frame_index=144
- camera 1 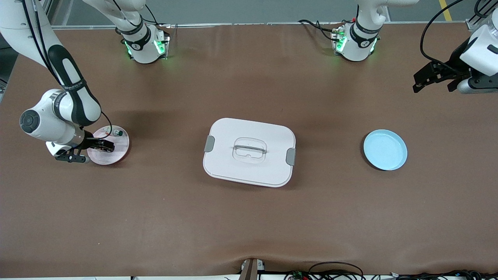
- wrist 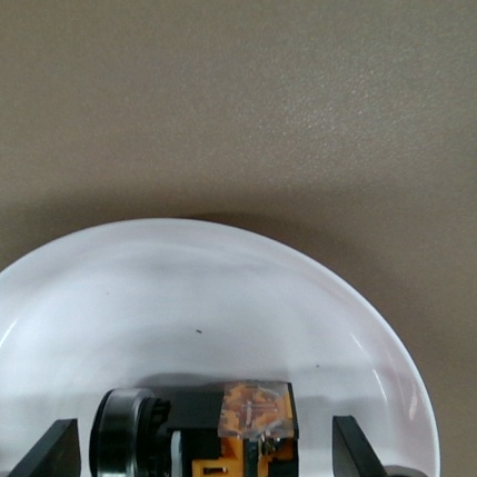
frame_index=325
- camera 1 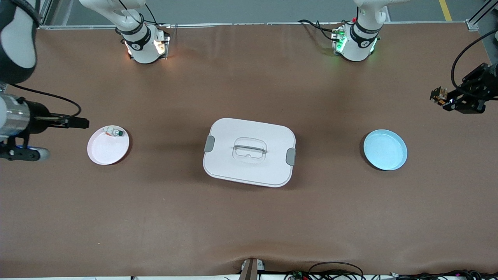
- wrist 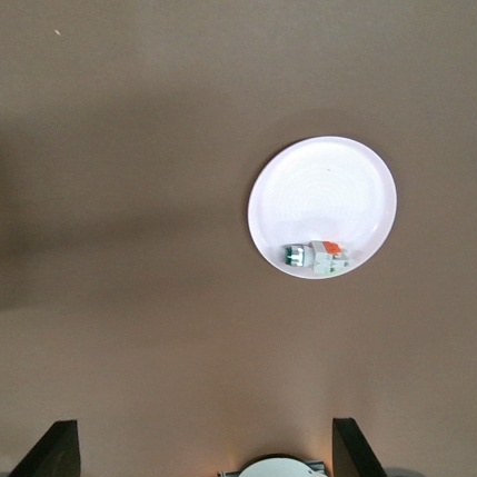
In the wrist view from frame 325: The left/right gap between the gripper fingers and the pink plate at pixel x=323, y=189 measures 0.13m to the right.
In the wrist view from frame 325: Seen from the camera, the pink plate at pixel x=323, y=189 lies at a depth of 0.54m.
